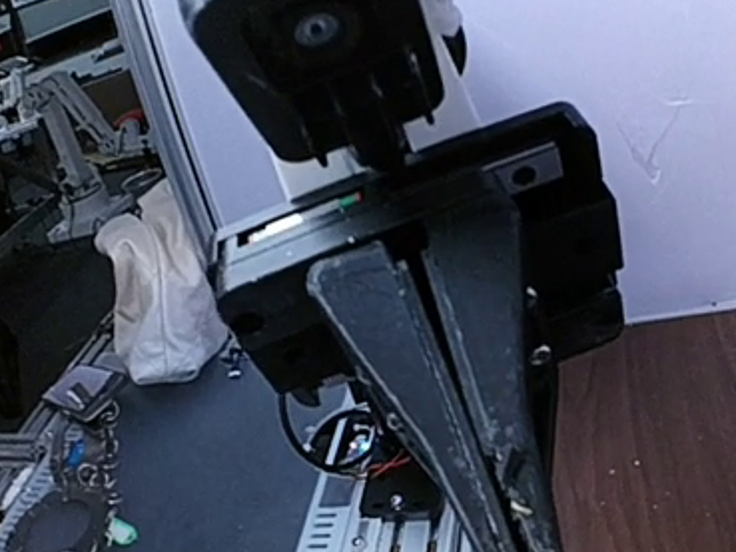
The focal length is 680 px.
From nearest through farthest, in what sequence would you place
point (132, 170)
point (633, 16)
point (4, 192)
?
point (633, 16), point (132, 170), point (4, 192)

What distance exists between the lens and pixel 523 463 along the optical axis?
0.118 meters

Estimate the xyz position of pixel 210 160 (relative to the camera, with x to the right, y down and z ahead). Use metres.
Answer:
(-0.181, -0.130, 0.756)

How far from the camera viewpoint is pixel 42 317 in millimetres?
3009

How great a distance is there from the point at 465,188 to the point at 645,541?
40.3cm

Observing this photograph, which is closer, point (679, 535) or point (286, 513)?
point (679, 535)

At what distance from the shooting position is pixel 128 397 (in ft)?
2.632

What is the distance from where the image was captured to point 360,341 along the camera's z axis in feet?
0.453

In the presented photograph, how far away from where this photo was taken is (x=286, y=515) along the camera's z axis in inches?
22.36

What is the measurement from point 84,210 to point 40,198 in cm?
321.5

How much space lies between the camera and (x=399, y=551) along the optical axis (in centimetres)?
50.2

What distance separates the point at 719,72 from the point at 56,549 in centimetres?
81.2

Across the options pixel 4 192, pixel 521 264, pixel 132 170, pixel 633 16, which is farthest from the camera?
pixel 4 192

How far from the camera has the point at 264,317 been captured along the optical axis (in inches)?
6.27

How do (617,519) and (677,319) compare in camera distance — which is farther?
(677,319)

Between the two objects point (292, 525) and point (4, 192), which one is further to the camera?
point (4, 192)

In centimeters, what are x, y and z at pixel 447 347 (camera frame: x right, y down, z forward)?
(1.6, 1.4, 13.4)

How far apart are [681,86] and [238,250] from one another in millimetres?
592

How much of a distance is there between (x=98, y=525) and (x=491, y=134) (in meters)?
0.606

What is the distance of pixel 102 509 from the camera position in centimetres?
62.7

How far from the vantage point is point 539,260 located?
0.575 feet

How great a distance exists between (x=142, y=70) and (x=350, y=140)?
0.656 metres

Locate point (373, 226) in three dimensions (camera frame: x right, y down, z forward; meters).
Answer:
(0.001, -0.011, 0.150)
